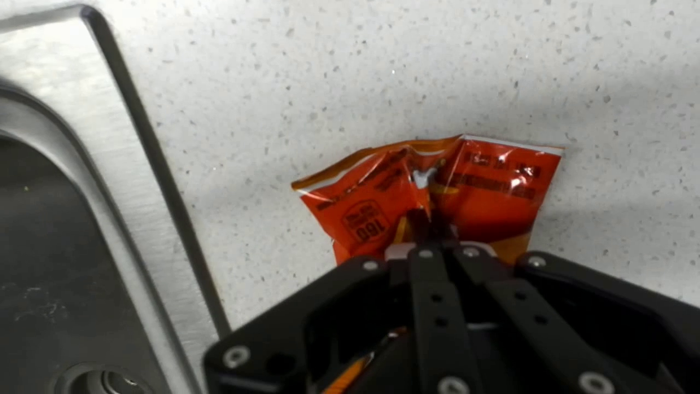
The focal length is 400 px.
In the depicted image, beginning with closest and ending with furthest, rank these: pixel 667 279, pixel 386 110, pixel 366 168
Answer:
pixel 366 168
pixel 386 110
pixel 667 279

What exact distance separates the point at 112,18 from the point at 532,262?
0.19 metres

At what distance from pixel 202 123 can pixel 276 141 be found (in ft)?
0.12

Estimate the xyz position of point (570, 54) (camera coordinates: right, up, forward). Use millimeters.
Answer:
(95, 60, 175)

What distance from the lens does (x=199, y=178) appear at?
197 millimetres

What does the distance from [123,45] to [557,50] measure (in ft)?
0.63

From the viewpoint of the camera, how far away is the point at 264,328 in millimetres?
94

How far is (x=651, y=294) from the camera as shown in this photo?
0.10 metres

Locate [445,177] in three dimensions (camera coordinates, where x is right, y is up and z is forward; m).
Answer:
(0.038, 0.006, 0.163)

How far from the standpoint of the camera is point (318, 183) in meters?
0.16

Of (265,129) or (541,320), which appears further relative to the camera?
(265,129)

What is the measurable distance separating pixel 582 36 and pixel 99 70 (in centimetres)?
21.3

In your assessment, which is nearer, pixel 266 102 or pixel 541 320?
pixel 541 320

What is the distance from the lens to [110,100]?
0.18 m

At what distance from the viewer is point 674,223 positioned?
0.20m

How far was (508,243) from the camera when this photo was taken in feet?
0.54

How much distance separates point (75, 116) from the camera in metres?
0.19

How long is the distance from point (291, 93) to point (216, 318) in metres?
0.13

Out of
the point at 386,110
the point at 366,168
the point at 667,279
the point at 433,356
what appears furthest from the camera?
the point at 667,279

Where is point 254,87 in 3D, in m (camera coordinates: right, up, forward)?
(-0.045, 0.048, 0.182)

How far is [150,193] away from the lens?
19.7 cm

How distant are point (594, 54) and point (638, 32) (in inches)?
0.76

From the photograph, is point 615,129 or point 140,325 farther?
point 140,325
